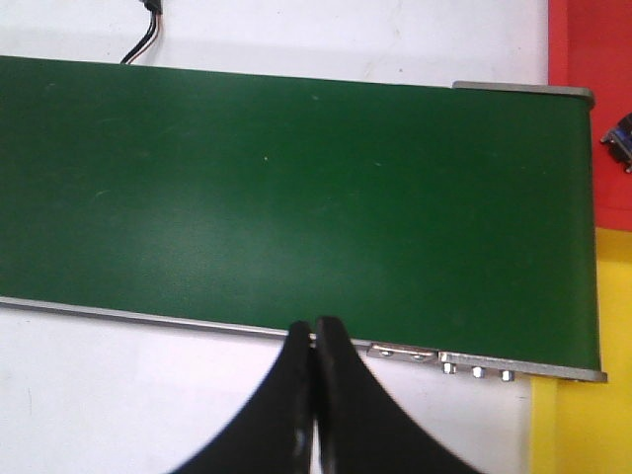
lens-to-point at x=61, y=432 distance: 306 mm
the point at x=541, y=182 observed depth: 264 mm
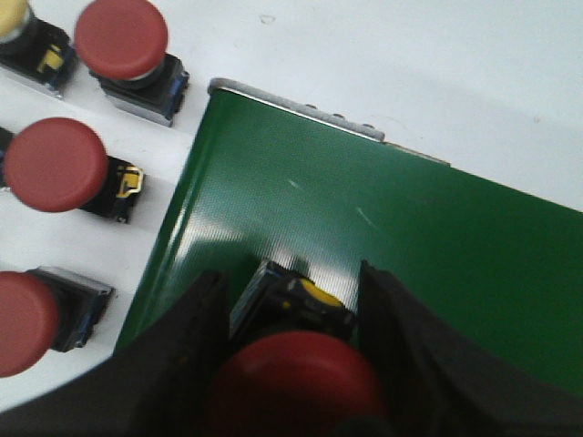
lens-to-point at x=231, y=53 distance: 268 mm
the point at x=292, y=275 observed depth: 135 mm
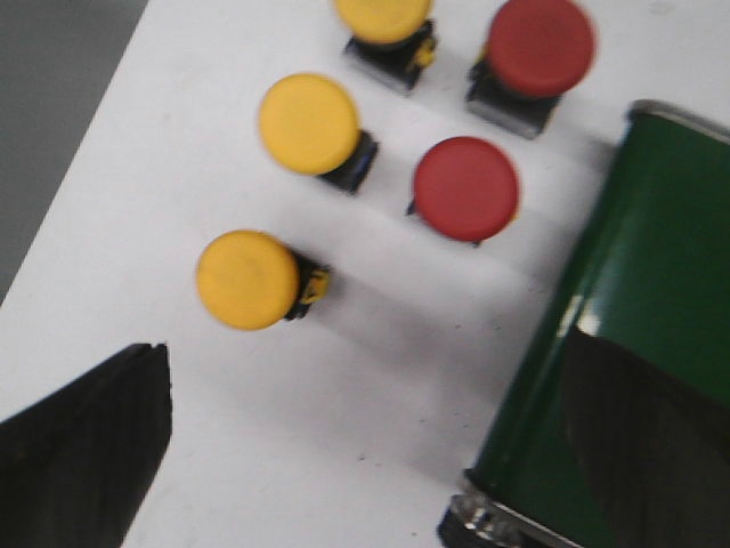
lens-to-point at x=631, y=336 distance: 196 mm
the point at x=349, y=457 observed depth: 272 mm
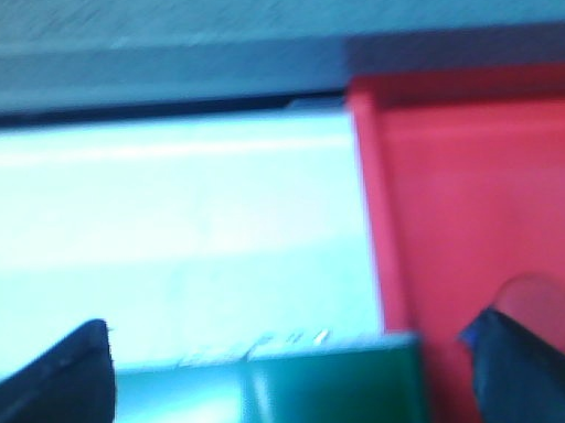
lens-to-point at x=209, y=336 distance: 321 mm
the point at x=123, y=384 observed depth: 250 mm
